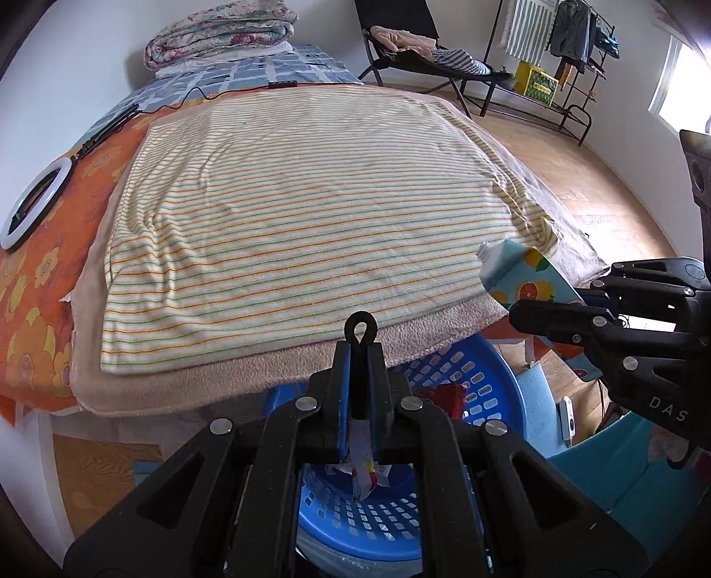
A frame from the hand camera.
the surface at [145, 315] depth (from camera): 7 inches
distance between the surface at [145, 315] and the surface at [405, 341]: 8 inches
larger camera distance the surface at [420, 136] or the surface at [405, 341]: the surface at [420, 136]
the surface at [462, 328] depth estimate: 8 inches
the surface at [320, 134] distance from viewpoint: 13 inches
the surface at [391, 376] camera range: 4 inches
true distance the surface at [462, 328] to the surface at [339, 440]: 7 inches
